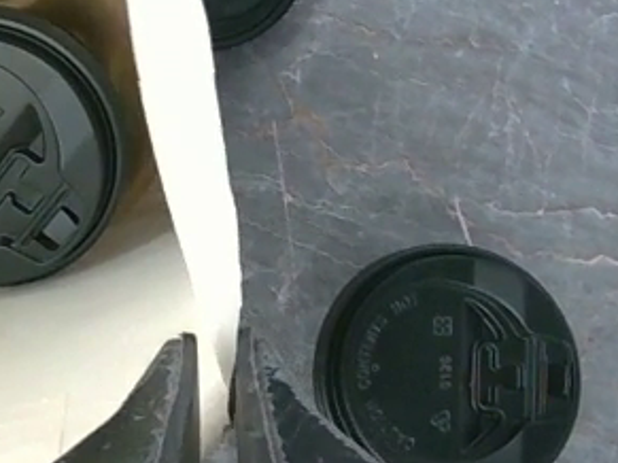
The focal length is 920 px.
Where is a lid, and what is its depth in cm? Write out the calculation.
Location: (447, 368)
Edge pixels: (347, 287), (561, 448)
Apparent size = √((561 - 347)² + (448 - 287)²) = 268 px
True size ≈ 8.7 cm
Distance from the camera = focal length · true size / apparent size = 920 · 8.7 / 268 = 29.9 cm
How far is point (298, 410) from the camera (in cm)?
10.8
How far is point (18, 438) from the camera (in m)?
0.210
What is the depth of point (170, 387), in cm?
11.8
